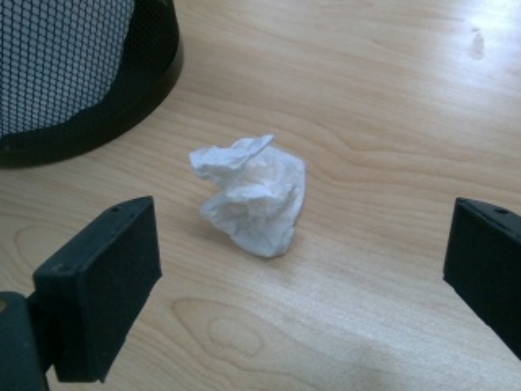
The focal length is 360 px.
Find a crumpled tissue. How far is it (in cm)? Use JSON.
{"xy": [253, 196], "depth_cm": 15.1}
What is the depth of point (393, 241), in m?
0.170
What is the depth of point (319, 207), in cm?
18.3
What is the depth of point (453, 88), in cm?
22.6
